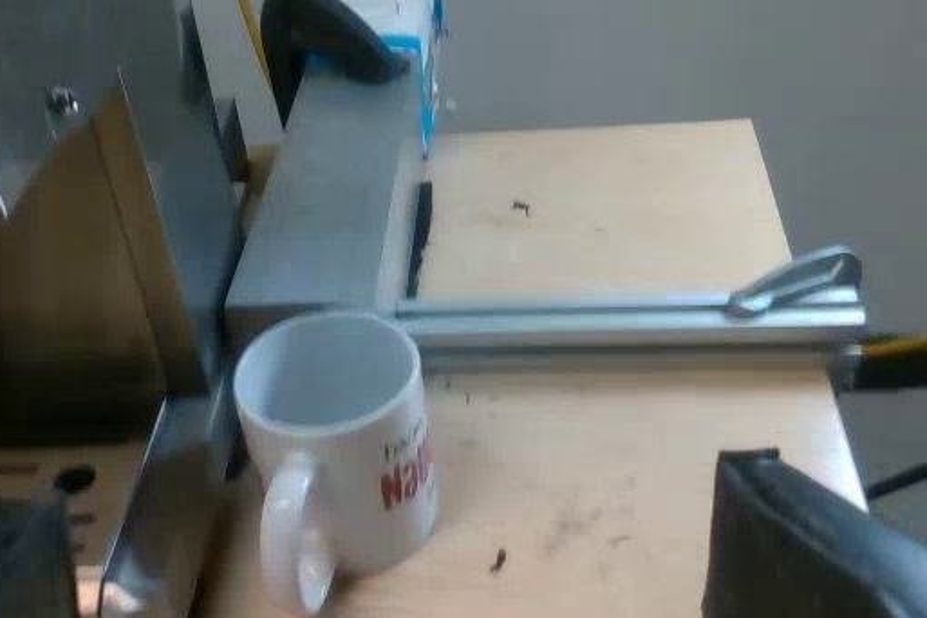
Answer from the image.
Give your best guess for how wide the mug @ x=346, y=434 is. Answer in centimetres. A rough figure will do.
8 cm
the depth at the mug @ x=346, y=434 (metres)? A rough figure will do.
0.44 m
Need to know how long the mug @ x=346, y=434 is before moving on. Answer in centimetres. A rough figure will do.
12 cm
